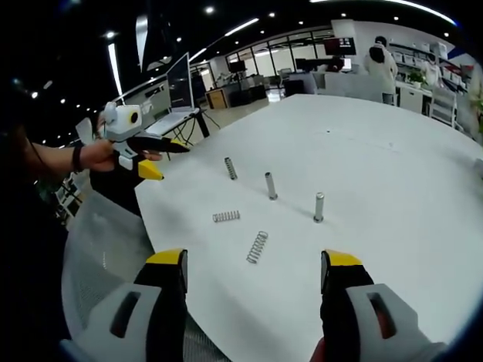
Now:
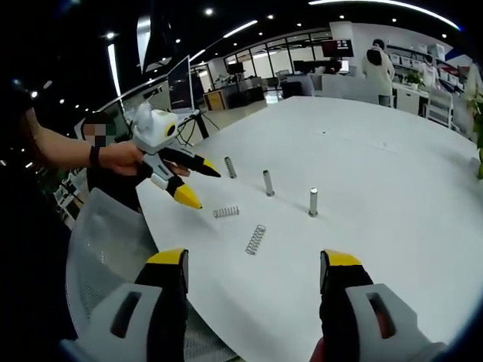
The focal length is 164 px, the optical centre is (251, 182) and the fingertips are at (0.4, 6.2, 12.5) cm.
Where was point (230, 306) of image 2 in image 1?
[230, 305]
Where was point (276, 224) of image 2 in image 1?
[279, 230]
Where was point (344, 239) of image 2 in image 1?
[347, 243]
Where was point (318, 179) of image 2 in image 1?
[321, 180]
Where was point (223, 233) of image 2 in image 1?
[223, 239]
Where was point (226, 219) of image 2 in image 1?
[226, 224]
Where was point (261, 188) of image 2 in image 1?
[264, 191]
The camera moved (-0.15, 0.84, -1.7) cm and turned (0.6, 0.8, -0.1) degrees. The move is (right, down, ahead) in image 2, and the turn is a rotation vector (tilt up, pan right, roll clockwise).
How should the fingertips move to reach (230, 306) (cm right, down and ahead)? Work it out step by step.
In image 1: (230, 305)
Lens distortion: too large to triangulate
Estimated depth ≈ 17.8 cm
Right of the camera ≈ -3.0 cm
Down from the camera ≈ 17.5 cm
From the fingertips = (right, down, depth) − fingertips = (-3.0, 17.5, 17.8) − (0.4, 6.2, 12.5) = (-3.4, 11.3, 5.3) cm
Between the fingers? no
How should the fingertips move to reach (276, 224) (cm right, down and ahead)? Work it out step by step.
In image 1: (279, 230)
Lens distortion: small
Without the rotation = (279, 230) rotated by (-0.6, -0.8, 0.1) degrees = (277, 232)
Parallax in y = 232 − 224 = 8 px, too small to triangulate
Estimated depth ≈ 27.7 cm
Right of the camera ≈ 4.4 cm
Down from the camera ≈ 7.4 cm
From the fingertips = (right, down, depth) − fingertips = (4.4, 7.4, 27.7) − (0.4, 6.2, 12.5) = (4.0, 1.2, 15.2) cm
Between the fingers? no
